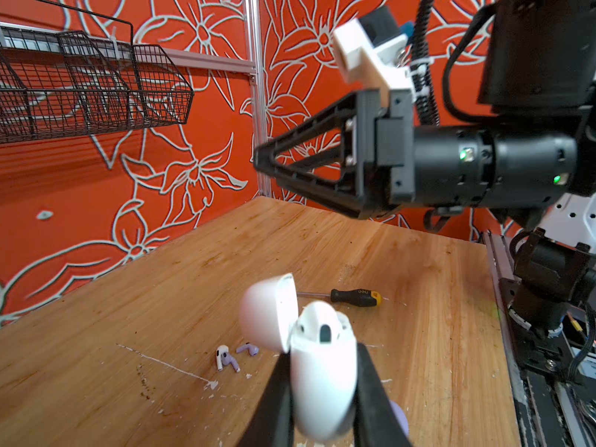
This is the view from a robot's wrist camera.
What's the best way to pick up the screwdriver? Grip it by the handle
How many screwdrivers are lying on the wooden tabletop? Just one
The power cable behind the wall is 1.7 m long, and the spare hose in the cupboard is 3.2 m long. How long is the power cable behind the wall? The power cable behind the wall is 1.7 m long.
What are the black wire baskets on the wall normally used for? They are normally used for storing small items and keeping them off the table.
What distance is the screwdriver seen at x=352, y=297 from the camera at? Use centimetres. 43.5
